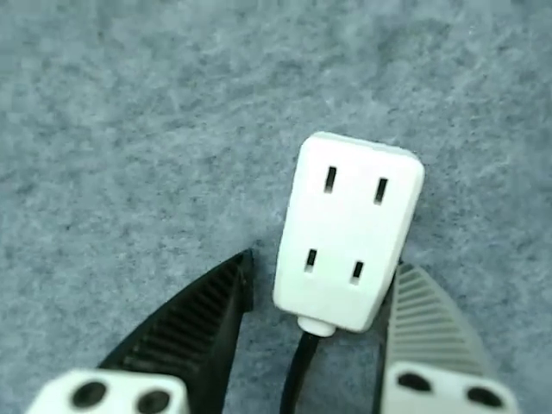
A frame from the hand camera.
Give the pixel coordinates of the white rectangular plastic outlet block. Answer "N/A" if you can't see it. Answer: (349, 228)
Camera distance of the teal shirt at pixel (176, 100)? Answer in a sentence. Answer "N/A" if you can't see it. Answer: N/A
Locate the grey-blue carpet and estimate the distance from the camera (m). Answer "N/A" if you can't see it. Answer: (129, 129), 0.112 metres
